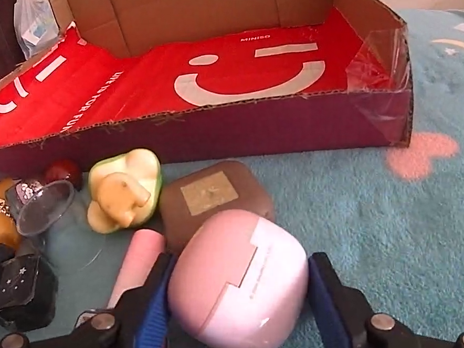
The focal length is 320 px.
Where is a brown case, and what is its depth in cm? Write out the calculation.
Location: (227, 185)
Endpoints: (163, 219), (262, 186)
Apparent span = sqrt((262 - 163)^2 + (219 - 186)^2) = 104 px
True span ≈ 4.7 cm
Distance from the camera = focal length * true span / apparent span = 320 * 4.7 / 104 = 14.5 cm
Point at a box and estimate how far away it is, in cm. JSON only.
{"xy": [233, 43], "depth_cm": 35.5}
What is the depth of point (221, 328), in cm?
8.9
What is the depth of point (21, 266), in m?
0.128
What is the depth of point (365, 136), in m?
0.165
